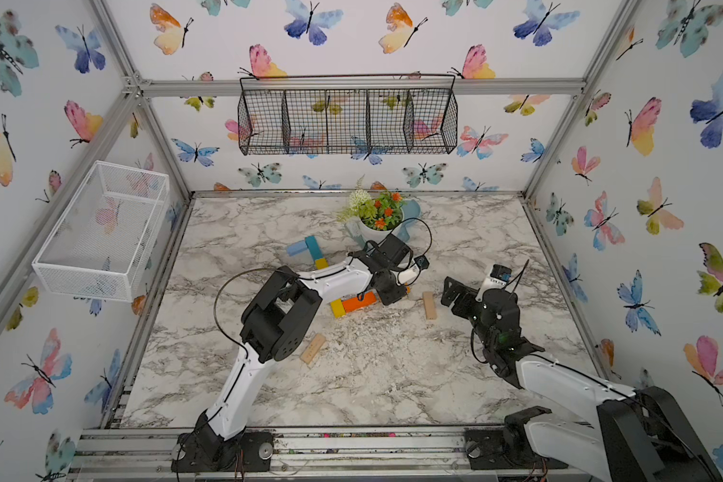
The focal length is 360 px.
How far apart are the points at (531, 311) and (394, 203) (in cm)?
46.8
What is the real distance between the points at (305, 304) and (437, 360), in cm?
48.3
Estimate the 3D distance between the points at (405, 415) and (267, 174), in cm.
83.3
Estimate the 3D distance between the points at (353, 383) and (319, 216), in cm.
53.4
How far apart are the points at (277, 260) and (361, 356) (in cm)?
37.0
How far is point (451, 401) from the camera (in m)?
0.825
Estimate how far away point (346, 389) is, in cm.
84.1
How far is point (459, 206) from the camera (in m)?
1.211
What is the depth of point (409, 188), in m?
1.273
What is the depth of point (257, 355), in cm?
58.0
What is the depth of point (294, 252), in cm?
108.1
